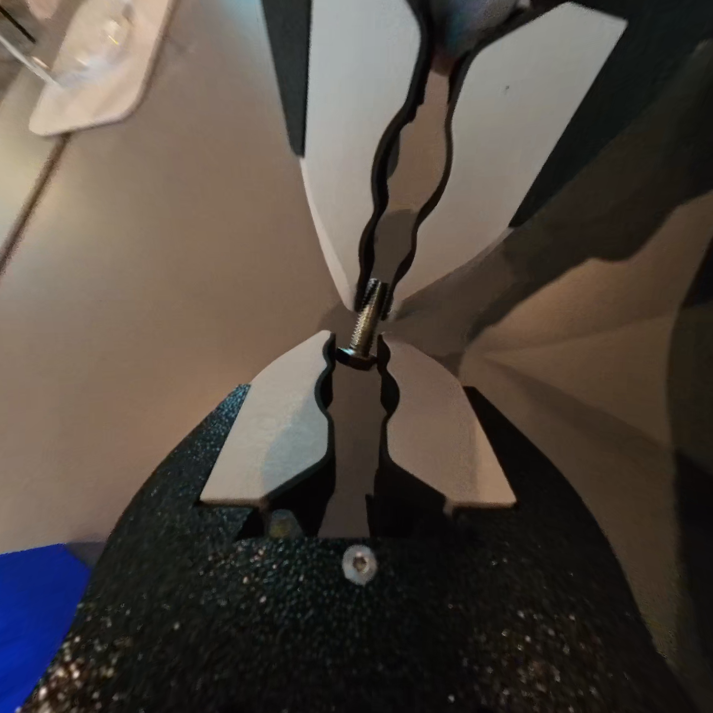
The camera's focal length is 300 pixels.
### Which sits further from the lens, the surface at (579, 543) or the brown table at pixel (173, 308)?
the brown table at pixel (173, 308)

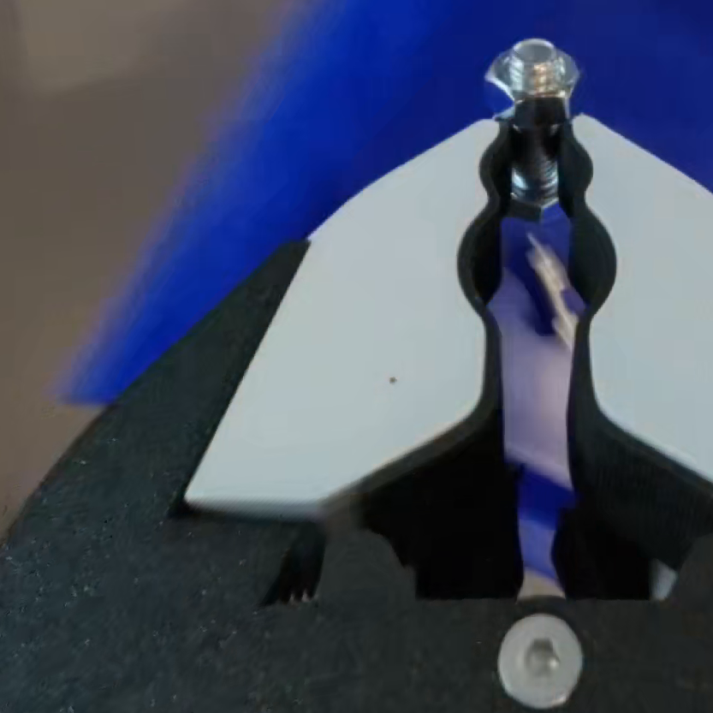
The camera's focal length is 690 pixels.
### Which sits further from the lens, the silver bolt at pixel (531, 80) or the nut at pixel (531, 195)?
the nut

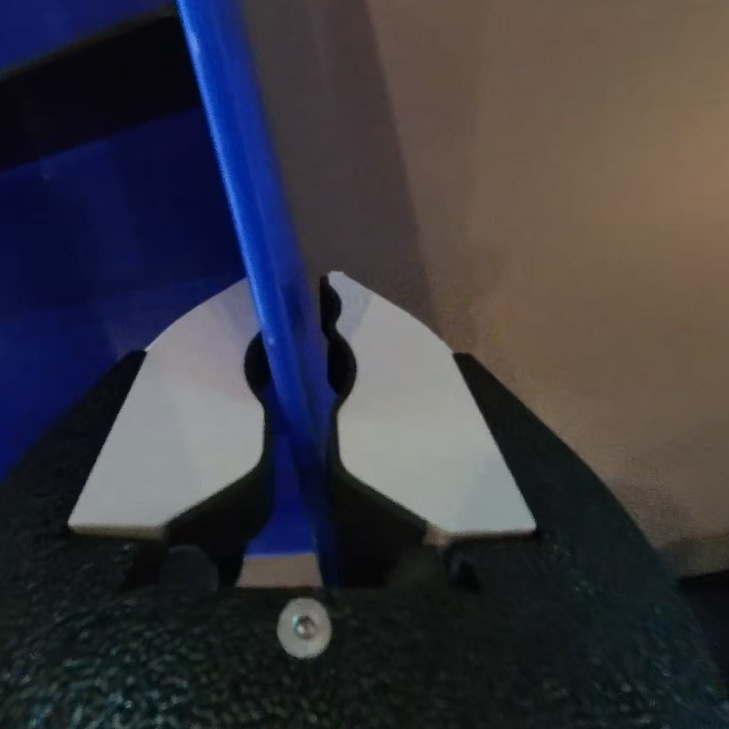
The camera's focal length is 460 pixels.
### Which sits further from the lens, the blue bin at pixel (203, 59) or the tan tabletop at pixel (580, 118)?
the tan tabletop

